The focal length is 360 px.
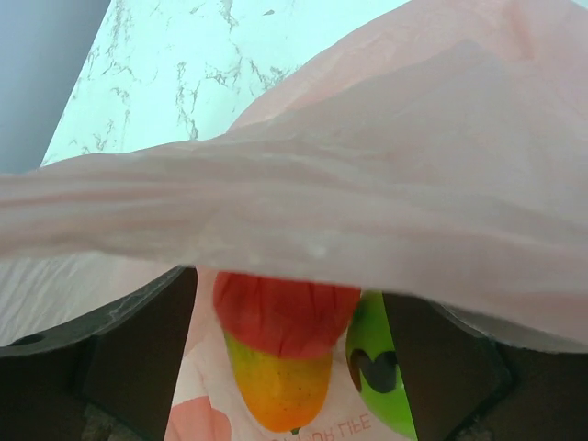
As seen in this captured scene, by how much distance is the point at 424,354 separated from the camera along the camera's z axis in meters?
0.104

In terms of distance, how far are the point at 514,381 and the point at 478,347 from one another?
0.012 m

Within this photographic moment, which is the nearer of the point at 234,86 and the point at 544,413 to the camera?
the point at 544,413

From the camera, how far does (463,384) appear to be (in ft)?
0.264

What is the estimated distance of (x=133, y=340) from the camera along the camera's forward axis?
0.302 feet

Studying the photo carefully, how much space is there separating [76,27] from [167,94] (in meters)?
0.269

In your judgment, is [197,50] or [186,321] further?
[197,50]

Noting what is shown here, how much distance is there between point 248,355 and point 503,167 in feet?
0.386

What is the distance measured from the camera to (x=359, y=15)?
305 millimetres

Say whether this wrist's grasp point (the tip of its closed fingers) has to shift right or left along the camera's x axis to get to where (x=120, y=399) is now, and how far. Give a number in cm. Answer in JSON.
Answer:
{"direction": "left", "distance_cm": 3.9}

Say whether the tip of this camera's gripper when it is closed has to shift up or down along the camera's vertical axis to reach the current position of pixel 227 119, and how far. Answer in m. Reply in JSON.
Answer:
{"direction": "up", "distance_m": 0.117}

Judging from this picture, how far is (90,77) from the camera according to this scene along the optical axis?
47.1cm

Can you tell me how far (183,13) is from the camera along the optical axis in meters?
0.417

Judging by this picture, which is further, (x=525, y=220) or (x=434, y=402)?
(x=525, y=220)

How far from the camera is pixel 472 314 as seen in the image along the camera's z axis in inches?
3.60

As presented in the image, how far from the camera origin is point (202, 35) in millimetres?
390

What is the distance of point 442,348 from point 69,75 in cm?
62.3

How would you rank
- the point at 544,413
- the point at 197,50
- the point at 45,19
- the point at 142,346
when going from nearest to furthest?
1. the point at 544,413
2. the point at 142,346
3. the point at 197,50
4. the point at 45,19

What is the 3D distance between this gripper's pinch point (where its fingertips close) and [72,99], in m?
0.476

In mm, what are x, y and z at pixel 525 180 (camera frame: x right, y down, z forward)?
(87, -15, 132)

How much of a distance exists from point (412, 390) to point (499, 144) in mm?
97

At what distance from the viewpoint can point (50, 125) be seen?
52.1 cm

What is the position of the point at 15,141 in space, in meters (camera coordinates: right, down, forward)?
(-0.383, -0.110, 0.490)

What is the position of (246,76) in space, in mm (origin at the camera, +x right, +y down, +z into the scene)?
(-44, -139, 345)

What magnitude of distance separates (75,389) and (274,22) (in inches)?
14.16

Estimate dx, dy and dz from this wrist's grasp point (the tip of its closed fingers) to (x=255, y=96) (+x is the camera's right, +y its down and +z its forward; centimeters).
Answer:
(-3.2, -13.6, 18.3)

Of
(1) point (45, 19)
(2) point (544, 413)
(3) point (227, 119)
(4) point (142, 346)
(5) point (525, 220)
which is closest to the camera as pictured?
(2) point (544, 413)
